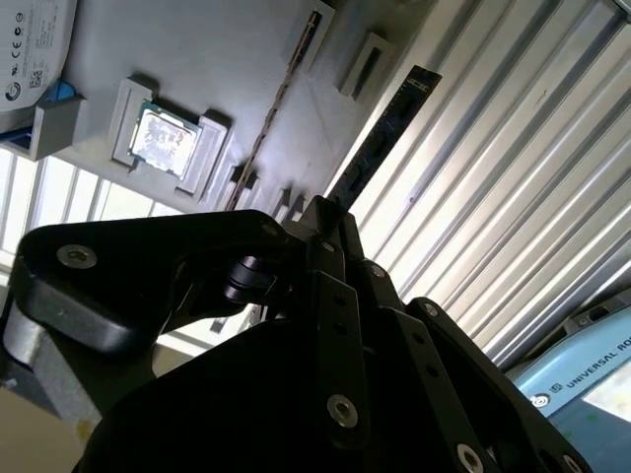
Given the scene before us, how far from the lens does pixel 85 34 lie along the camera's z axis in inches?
8.52

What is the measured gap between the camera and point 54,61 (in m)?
0.208

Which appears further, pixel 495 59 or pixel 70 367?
pixel 495 59

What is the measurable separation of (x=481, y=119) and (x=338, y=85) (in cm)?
9.5

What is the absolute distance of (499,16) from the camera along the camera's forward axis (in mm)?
220

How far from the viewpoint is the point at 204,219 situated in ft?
0.326

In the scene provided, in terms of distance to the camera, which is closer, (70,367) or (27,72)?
(70,367)

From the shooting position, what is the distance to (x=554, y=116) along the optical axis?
0.808 feet

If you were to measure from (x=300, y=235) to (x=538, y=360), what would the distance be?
0.910 feet

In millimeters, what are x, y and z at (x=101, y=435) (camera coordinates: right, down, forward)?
(-30, 28, 53)

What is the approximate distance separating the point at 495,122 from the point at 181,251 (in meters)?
0.230

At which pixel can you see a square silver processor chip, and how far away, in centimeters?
(164,138), 23.5 centimeters

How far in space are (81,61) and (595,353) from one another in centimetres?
40.4

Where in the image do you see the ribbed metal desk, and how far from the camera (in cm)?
[513,197], 27.3 cm

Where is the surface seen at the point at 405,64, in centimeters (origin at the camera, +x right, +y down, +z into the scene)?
(5.4, -10.2, 23.1)

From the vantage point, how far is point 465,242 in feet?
0.954

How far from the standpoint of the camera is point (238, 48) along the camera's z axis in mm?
220

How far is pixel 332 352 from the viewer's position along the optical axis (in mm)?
73

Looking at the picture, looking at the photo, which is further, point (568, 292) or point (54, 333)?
point (568, 292)
